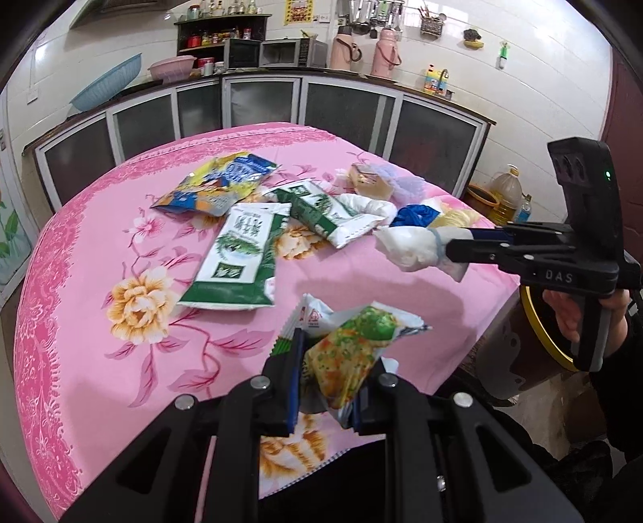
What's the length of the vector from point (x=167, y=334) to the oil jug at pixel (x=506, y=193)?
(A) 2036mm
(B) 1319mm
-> (A)
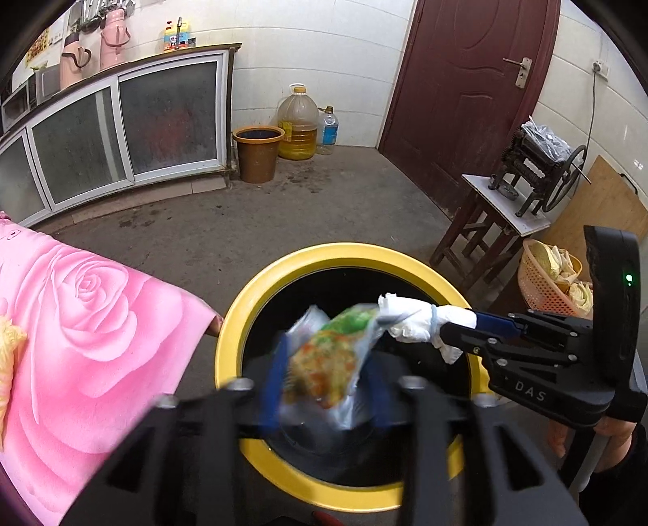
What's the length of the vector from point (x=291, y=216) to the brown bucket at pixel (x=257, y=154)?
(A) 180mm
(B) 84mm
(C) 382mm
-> (C)
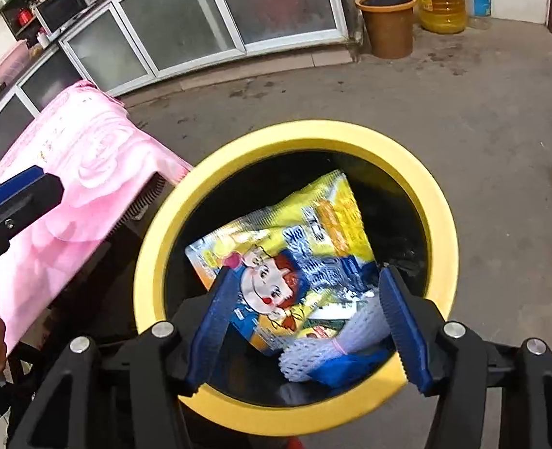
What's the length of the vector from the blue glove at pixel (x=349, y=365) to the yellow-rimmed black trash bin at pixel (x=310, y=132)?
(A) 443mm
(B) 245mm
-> (B)
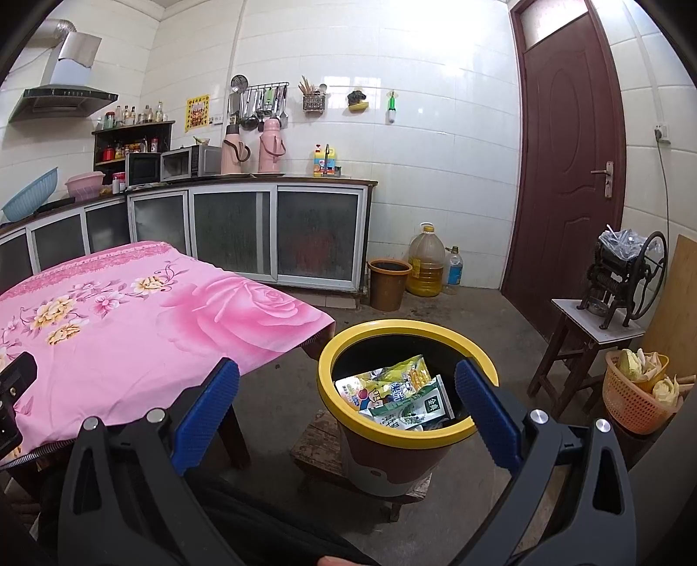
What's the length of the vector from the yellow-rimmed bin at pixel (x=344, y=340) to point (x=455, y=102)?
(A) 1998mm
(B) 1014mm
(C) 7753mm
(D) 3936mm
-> (A)
